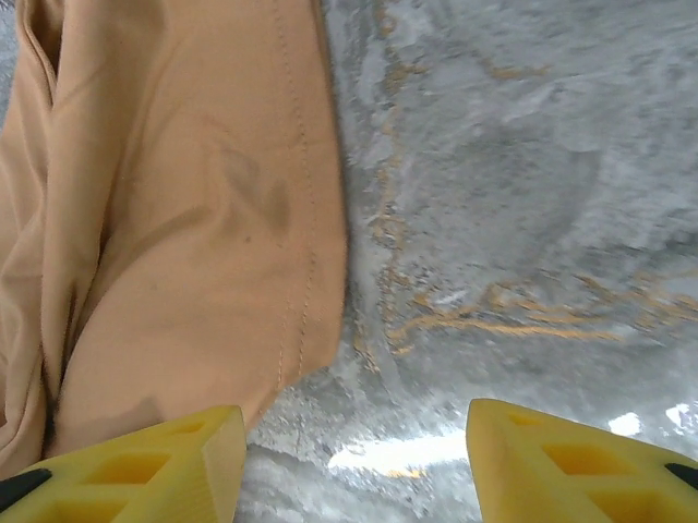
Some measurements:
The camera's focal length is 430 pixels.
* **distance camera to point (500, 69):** 11.3cm
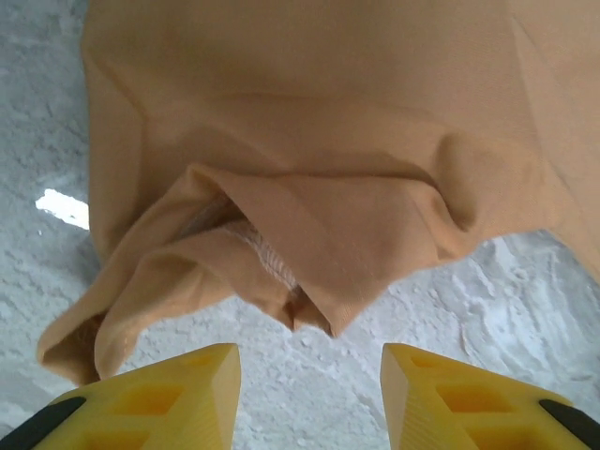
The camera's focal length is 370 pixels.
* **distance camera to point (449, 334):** 17.6cm
